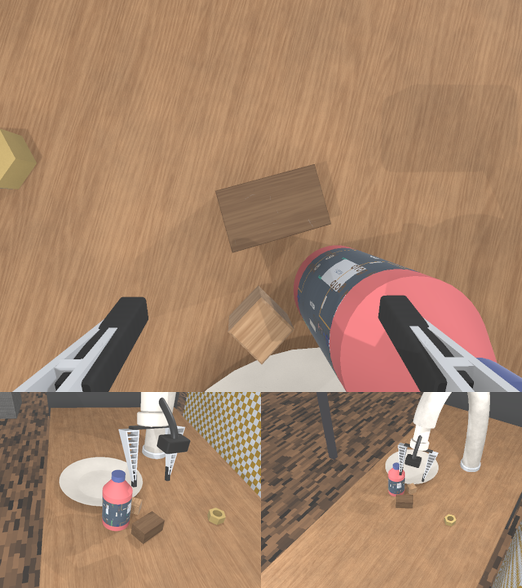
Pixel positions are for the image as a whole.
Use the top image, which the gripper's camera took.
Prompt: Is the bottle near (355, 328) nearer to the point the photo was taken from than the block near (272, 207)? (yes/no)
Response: yes

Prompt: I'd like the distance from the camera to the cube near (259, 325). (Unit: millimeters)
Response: around 186 millimeters

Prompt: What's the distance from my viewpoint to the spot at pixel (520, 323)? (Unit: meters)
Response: around 0.235 meters

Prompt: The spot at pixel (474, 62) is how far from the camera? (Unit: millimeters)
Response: around 240 millimeters

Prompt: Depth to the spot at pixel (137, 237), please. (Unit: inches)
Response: around 8.3 inches

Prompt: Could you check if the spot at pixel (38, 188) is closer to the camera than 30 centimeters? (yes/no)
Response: yes

